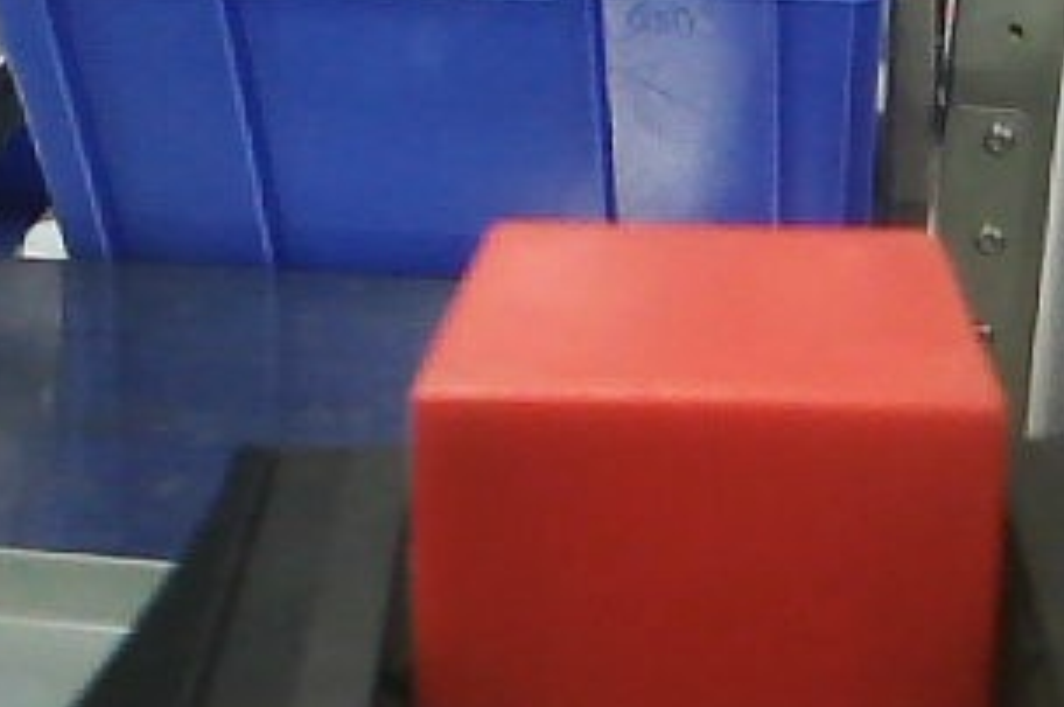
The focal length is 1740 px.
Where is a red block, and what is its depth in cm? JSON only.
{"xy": [712, 449], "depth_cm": 9.0}
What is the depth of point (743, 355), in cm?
9.3
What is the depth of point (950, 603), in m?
0.095
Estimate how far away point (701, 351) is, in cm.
9.3
